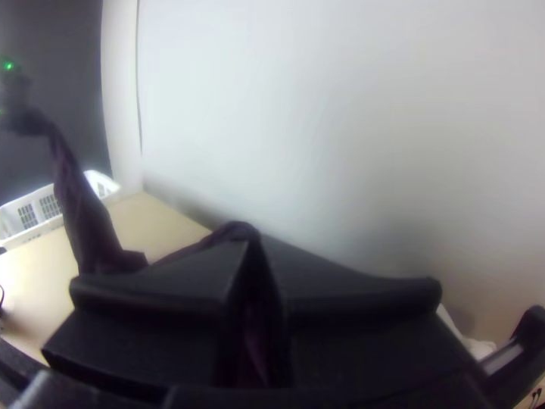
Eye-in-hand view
Query: Is the spot at pixel column 324, row 194 more distant from the camera than 100 centimetres? (Y/N)
Result: N
Query: Which one's nearer, the spot at pixel column 465, row 54 or the spot at pixel column 169, row 184?
Result: the spot at pixel column 465, row 54
Query: For my depth test, please say which of the spot at pixel column 381, row 317 and the spot at pixel column 353, row 158 is the farther object.
Result: the spot at pixel column 353, row 158
Query: depth of the spot at pixel column 138, row 236
Result: 68.0 centimetres
Query: Checking: how far is the spot at pixel column 138, row 236 from the spot at pixel column 353, row 158?
Result: 62.9 centimetres
